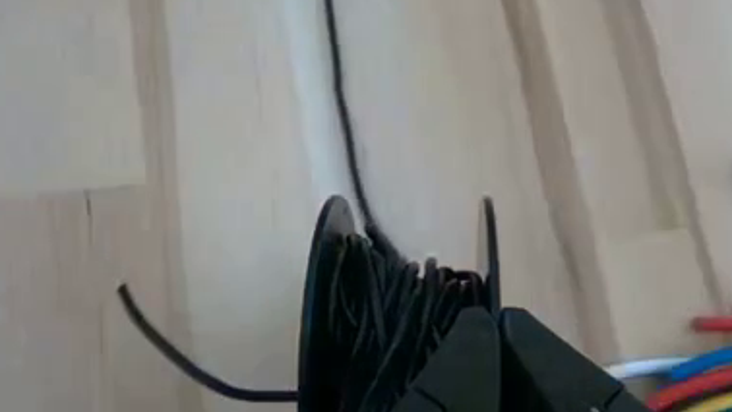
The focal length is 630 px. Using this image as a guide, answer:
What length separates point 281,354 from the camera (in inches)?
6.79

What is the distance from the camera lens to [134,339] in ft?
0.550

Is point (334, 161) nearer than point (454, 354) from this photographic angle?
No

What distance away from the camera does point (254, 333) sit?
17.3cm

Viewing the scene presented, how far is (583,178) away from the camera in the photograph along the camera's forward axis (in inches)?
7.96

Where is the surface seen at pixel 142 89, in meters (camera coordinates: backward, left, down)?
(-0.185, 0.062, -0.032)

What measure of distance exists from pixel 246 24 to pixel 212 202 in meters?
0.056

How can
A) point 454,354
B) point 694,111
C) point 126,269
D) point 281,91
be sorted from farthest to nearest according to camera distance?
point 694,111, point 281,91, point 126,269, point 454,354

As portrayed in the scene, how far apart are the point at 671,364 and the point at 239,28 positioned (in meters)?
0.170

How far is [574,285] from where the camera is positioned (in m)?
0.192

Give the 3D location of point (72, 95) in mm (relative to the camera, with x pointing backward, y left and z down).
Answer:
(-182, 79, -30)

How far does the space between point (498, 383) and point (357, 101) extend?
5.31 inches

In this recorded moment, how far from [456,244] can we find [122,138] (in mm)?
99

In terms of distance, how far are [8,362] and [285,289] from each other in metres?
0.069

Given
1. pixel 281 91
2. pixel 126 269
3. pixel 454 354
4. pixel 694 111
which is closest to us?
pixel 454 354

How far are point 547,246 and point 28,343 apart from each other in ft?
0.479

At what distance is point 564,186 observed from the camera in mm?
200

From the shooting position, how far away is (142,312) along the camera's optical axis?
0.170 meters

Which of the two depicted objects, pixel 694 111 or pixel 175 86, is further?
pixel 694 111

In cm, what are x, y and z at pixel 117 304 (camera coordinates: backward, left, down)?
(-16.9, 6.4, 2.6)

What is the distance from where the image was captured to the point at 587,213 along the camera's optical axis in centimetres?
19.9

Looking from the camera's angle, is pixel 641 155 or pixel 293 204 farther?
pixel 641 155

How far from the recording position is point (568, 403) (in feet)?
0.219
